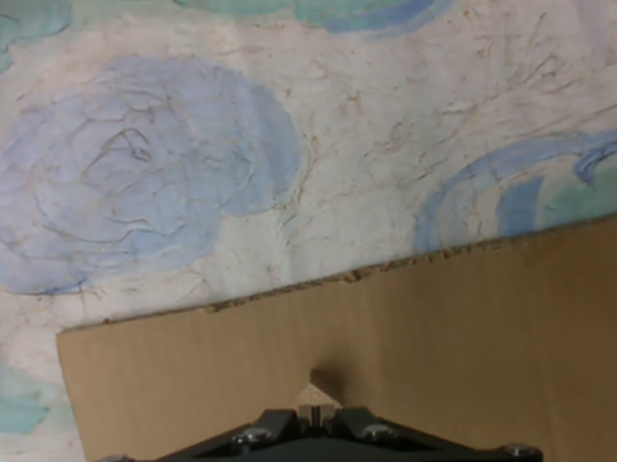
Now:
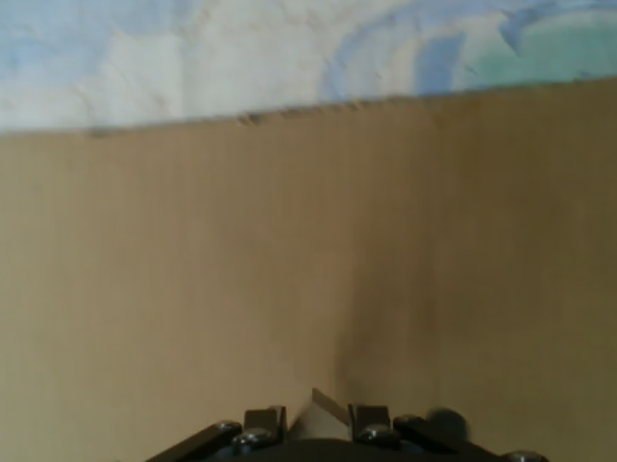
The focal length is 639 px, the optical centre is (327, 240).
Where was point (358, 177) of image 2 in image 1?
[457, 316]
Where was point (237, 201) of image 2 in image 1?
[349, 351]
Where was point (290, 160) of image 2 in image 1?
[393, 309]
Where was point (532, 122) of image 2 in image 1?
[613, 249]
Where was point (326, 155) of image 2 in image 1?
[426, 300]
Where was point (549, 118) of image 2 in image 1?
out of view
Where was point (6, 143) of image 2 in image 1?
[136, 325]
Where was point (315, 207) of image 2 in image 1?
[420, 347]
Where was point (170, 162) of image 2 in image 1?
[285, 323]
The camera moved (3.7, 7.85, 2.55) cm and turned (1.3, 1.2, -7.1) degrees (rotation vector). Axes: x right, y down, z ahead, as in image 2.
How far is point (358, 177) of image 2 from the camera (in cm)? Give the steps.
Same point in image 1: (457, 316)
Lens distortion: small
Without the rotation = (457, 316) rotated by (-1.3, -1.2, 7.1) degrees = (432, 345)
Disparity in y = 345 - 177 = 168 px
Pixels from centre = 345 - 240 = 105 px
Depth = (focal length * move down - pixels from centre * move ahead) / disparity = (639 * 7.85 - 105 * 2.55) / 168 = (5016.15 - 267.75) / 168 = 4748.4 / 168 = 28.3 cm
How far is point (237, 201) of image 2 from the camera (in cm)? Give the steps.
Same point in image 1: (349, 351)
Lens distortion: small
Without the rotation = (349, 351) rotated by (-1.3, -1.2, 7.1) degrees = (321, 367)
Disparity in y = 367 - 201 = 166 px
Pixels from centre = 367 - 240 = 127 px
Depth = (focal length * move down - pixels from centre * move ahead) / disparity = (639 * 7.85 - 127 * 2.55) / 166 = (5016.15 - 323.85) / 166 = 4692.3 / 166 = 28.3 cm
